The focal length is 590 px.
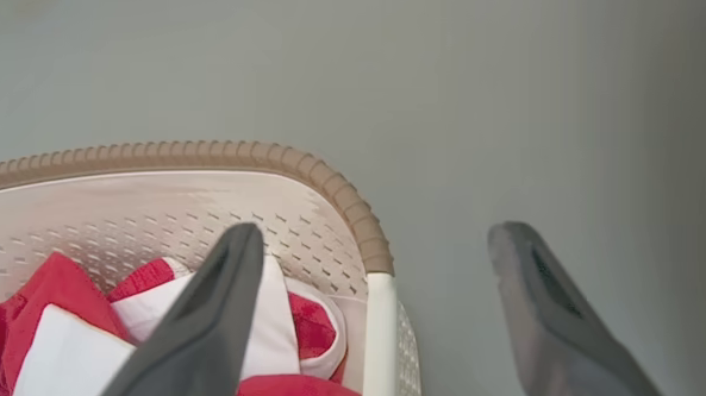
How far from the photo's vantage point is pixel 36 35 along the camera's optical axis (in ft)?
1.832

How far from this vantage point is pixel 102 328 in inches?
11.55

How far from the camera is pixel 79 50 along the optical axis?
1.723 ft

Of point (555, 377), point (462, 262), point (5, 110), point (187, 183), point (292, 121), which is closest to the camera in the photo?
point (555, 377)

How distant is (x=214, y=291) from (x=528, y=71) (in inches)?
12.78

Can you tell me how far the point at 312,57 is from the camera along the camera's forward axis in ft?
1.424

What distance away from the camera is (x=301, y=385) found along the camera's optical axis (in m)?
0.275

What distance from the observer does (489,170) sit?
350 millimetres

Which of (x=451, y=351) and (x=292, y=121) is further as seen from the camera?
(x=292, y=121)

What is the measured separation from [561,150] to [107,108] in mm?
356

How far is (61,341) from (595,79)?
0.335 m

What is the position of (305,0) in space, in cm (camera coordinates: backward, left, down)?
(-46.0, 3.7, -15.7)

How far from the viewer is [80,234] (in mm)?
299

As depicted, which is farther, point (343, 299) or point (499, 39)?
point (499, 39)

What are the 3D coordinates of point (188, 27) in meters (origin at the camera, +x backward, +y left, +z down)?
(-0.491, 0.138, -0.144)

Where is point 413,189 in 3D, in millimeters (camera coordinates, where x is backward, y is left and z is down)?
(-361, -38, -5)

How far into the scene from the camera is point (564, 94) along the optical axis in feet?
1.168

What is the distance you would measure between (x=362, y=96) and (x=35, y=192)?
0.213 meters

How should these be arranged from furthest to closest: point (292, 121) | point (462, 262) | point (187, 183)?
point (292, 121)
point (462, 262)
point (187, 183)

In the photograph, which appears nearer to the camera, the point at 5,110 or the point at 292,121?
the point at 292,121

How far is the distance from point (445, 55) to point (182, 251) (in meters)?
0.218

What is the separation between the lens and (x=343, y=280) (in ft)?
0.923

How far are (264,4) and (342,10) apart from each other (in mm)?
72
